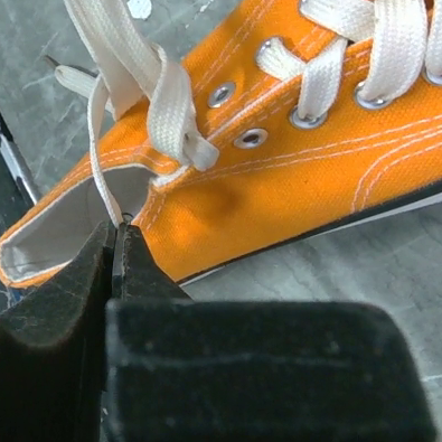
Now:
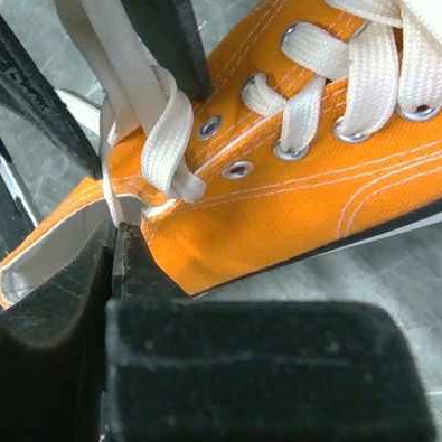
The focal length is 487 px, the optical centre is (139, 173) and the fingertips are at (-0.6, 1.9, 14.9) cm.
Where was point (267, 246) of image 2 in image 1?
[280, 220]
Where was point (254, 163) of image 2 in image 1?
[268, 131]
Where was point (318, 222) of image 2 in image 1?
[333, 194]
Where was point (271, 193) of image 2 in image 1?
[284, 163]
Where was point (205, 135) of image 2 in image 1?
[217, 102]
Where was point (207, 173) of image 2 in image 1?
[220, 139]
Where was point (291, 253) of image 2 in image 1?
[304, 227]
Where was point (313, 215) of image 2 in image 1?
[328, 186]
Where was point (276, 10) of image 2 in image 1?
out of view
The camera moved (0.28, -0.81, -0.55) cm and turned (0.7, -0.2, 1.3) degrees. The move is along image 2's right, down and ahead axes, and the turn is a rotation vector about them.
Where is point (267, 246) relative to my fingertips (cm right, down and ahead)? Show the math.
Same point in image 1: (280, 220)
Lens distortion: small
Without the rotation = (280, 220) rotated by (-0.7, 0.2, -1.3) degrees = (283, 223)
Shift in y = 223 - 246 = -23 px
Pixels from centre = 223 - 173 = 50 px
Depth = (focal length * move down - pixels from centre * move ahead) / shift = (487 * (-0.81) - 50 * (-0.55)) / (-23) = (-394.47 - (-27.5)) / (-23) = -366.97 / (-23) = 16.0 cm
Right of the camera = (x - centre x) * depth / focal length = (267 - 139) * 16.0 / 487 = 4.2 cm
Down from the camera = (y - centre y) * depth / focal length = (246 - 173) * 16.0 / 487 = 2.4 cm
From the fingertips = (right, down, depth) - fingertips = (4.2, 2.4, 16.0) - (-0.6, 1.9, 14.9) = (4.8, 0.5, 1.1) cm
Between the fingers? maybe
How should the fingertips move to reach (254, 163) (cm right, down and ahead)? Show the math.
Same point in image 1: (268, 131)
Lens distortion: small
Without the rotation = (268, 131) rotated by (-0.7, 0.2, -1.3) degrees = (269, 134)
Shift in y = 134 - 163 = -29 px
Pixels from centre = 134 - 173 = -39 px
Depth = (focal length * move down - pixels from centre * move ahead) / shift = (487 * (-0.81) - (-39) * (-0.55)) / (-29) = (-394.47 - 21.45) / (-29) = -415.92 / (-29) = 14.3 cm
Right of the camera = (x - centre x) * depth / focal length = (254 - 139) * 14.3 / 487 = 3.4 cm
Down from the camera = (y - centre y) * depth / focal length = (163 - 173) * 14.3 / 487 = -0.3 cm
From the fingertips = (right, down, depth) - fingertips = (3.4, -0.3, 14.3) - (-0.6, 1.9, 14.9) = (4.0, -2.2, -0.6) cm
Between the fingers? no
